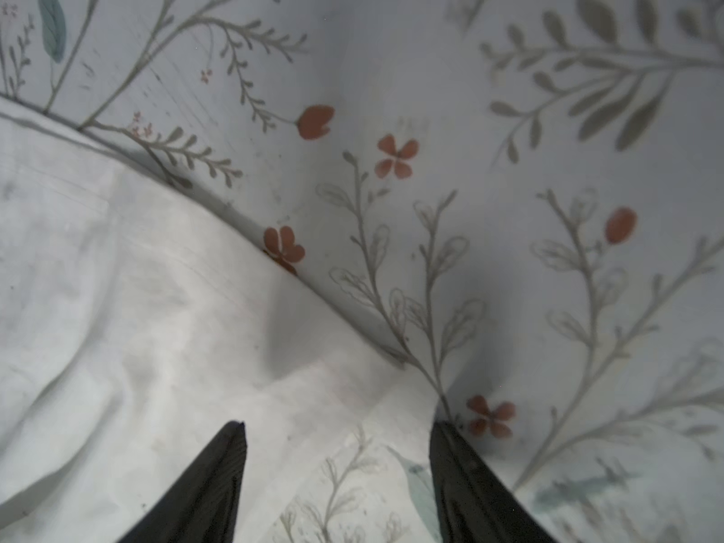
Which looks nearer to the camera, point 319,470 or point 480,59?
point 480,59

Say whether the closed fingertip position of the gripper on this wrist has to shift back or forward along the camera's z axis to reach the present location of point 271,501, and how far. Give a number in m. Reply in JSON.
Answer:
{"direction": "forward", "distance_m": 0.027}

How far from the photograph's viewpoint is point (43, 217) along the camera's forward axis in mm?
124

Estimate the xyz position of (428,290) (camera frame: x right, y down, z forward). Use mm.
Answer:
(19, 5, 91)

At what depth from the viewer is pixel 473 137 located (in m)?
0.08

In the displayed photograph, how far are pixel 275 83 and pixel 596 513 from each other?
14.8 centimetres

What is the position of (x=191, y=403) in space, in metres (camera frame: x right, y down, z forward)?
(-0.071, 0.051, 0.122)

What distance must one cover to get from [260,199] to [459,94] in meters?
0.07

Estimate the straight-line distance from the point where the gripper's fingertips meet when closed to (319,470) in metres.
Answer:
0.03

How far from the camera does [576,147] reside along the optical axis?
76 millimetres

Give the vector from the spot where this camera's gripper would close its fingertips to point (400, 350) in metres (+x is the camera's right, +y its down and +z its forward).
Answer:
(0.020, -0.025, 0.002)

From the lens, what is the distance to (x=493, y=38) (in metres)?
0.07

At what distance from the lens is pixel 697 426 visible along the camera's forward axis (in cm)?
8.2

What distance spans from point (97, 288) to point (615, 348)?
182 millimetres

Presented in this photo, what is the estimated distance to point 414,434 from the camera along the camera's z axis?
101 mm

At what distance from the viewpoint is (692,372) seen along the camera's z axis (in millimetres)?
80

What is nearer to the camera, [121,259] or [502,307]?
[502,307]

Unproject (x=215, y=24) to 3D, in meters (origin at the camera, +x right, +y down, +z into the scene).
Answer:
(-0.046, -0.073, 0.091)

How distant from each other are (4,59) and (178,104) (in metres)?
0.10

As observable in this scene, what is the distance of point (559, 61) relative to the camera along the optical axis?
2.88 inches

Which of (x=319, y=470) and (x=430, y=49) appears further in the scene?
(x=319, y=470)

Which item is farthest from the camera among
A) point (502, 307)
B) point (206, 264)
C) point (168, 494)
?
point (206, 264)

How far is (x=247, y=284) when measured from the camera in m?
0.11

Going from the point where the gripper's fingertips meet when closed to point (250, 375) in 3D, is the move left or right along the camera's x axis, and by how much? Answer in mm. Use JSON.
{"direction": "left", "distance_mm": 34}

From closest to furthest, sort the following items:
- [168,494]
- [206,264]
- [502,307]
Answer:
[168,494], [502,307], [206,264]

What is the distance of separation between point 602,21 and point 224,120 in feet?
0.33

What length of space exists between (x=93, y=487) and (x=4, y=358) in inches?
3.14
